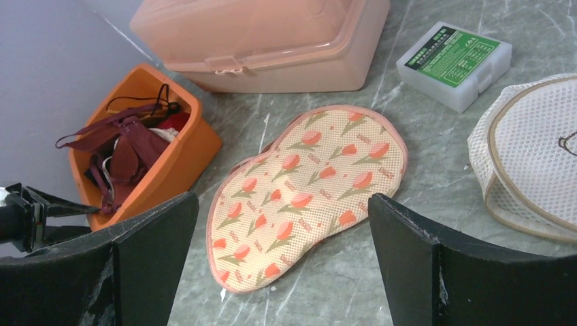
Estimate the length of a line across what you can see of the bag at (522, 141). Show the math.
Real span ≈ 15.5 cm
Edge pixels: (522, 85), (522, 231)
Span in the image = 231 - 85 = 146 px
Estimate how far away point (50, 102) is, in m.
0.699
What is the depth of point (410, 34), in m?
0.472
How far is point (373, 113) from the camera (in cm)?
40.1
